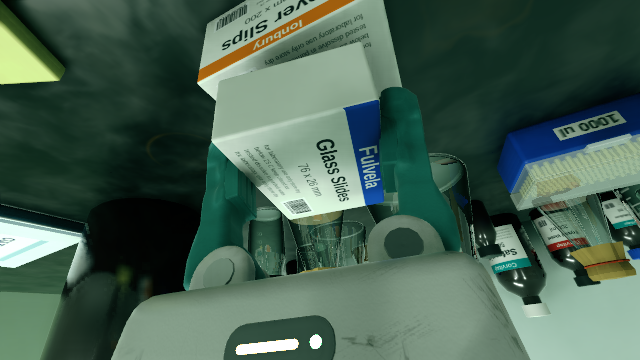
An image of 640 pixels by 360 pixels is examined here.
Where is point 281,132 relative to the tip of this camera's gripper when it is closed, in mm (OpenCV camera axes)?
(-9, 7, -34)

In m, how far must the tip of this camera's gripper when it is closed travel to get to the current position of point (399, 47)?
0.104

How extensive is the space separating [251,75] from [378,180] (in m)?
0.070

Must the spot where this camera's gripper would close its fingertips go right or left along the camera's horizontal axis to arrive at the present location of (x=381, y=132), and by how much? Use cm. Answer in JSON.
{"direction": "right", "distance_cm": 2.6}

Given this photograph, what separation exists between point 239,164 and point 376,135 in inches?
2.04

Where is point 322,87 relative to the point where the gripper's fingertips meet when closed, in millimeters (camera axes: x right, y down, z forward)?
(5, -8, -34)

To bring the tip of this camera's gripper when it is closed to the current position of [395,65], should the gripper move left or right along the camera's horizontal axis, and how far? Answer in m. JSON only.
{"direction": "right", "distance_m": 0.041}

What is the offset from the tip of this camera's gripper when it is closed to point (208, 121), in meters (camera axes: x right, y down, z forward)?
(-0.087, -0.025, 0.096)

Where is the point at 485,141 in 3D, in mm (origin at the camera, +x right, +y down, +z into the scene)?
(180, -42, 288)

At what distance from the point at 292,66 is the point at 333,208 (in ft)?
0.258

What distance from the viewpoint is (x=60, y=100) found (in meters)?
0.184

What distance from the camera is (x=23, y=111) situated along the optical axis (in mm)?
189

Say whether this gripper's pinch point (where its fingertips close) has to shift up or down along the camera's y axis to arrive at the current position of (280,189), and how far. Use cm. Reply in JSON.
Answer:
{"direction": "down", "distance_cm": 2.7}

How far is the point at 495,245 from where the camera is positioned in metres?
0.398

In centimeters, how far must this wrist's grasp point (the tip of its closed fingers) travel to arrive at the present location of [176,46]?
10.8

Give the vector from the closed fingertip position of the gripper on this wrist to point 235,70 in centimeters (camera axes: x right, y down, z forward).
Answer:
(-3.5, -2.8, 0.1)

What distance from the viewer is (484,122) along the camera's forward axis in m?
0.259

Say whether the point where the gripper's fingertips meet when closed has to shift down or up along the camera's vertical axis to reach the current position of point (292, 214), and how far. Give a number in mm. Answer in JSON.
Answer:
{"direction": "down", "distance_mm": 42}

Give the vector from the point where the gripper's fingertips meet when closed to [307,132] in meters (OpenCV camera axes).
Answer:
(0.000, 0.007, -0.033)

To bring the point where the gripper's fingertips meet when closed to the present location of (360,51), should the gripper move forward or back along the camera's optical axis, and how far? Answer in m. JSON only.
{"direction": "back", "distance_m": 0.030}
